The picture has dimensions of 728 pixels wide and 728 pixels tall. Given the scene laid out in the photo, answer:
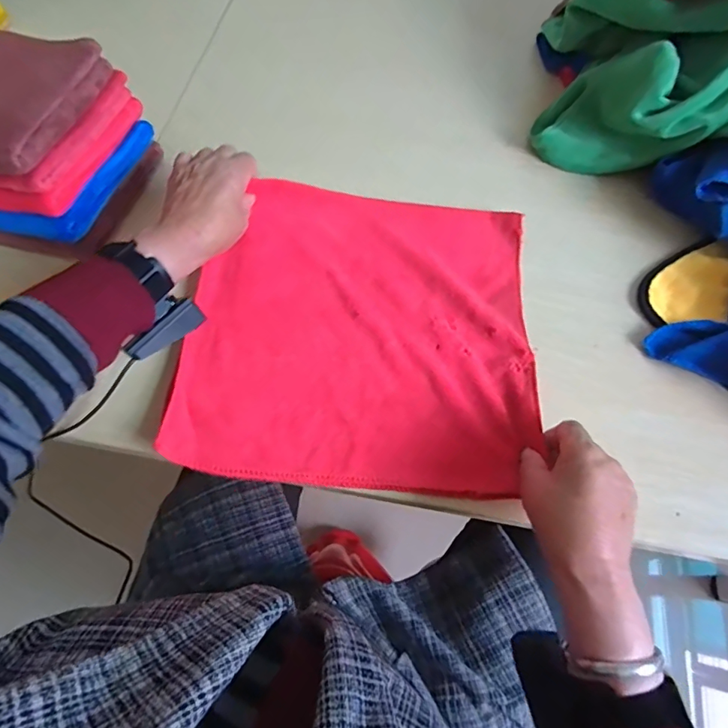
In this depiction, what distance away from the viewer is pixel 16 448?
287mm

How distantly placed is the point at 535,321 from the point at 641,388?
11.4 centimetres

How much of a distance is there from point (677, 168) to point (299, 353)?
0.45 meters

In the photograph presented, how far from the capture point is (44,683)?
0.17 m

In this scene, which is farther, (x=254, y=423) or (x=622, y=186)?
(x=622, y=186)

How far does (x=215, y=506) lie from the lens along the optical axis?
0.53 m

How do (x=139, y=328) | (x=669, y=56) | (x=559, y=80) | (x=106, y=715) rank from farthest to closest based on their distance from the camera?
(x=559, y=80)
(x=669, y=56)
(x=139, y=328)
(x=106, y=715)

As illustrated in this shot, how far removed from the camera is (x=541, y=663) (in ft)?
1.02

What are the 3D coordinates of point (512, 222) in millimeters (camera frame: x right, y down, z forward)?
(160, -153, 496)

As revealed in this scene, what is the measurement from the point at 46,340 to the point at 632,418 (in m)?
0.47

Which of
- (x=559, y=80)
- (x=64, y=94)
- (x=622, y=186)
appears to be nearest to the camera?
(x=64, y=94)

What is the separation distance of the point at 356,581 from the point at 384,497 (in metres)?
0.16

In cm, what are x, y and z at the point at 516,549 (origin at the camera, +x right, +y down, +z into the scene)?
(16.2, 19.6, 48.5)

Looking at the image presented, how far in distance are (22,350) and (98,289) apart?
0.226ft

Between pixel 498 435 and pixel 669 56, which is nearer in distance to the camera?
pixel 498 435

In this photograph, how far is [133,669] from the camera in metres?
0.20

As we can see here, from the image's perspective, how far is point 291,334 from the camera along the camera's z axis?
0.44 m

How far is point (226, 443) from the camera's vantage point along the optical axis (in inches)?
15.52

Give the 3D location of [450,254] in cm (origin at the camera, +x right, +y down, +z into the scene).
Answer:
(9.1, -11.6, 48.3)

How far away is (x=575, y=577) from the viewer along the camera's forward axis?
28.3 centimetres

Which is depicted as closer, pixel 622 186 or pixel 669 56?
pixel 669 56

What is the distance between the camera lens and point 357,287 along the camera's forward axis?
0.47 m

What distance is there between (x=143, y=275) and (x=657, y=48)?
21.88 inches
